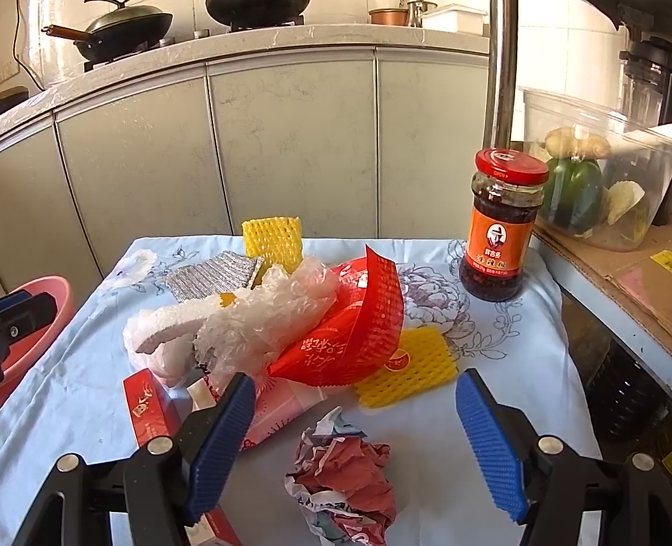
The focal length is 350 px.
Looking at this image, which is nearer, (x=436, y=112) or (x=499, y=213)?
(x=499, y=213)

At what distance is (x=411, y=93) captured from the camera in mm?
789

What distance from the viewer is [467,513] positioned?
15.8cm

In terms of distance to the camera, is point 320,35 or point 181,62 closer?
point 181,62

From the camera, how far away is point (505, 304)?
30.9 centimetres

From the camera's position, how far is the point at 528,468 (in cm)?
6.4

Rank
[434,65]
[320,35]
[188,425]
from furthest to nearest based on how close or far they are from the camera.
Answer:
[434,65], [320,35], [188,425]

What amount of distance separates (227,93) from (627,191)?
2.482 ft

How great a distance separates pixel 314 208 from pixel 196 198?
0.30 metres

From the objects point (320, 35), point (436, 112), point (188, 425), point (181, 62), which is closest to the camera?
point (188, 425)

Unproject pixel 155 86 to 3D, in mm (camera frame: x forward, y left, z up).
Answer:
(616, 402, 411)

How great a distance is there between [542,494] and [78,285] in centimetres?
106.3

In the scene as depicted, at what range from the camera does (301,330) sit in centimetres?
19.9

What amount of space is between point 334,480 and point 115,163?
0.82m

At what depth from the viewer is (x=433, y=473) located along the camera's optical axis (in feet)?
0.60

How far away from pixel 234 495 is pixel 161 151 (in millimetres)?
750

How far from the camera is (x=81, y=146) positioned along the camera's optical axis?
620 mm

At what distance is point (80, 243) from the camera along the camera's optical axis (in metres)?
0.73

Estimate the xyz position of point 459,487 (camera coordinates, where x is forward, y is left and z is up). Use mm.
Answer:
(174, -74, -131)

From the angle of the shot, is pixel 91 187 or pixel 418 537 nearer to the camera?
pixel 418 537

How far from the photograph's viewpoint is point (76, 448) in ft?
0.63

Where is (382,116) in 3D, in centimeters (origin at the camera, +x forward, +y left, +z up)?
(80.5, -11.1, 39.1)

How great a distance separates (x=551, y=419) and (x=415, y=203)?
0.83 metres
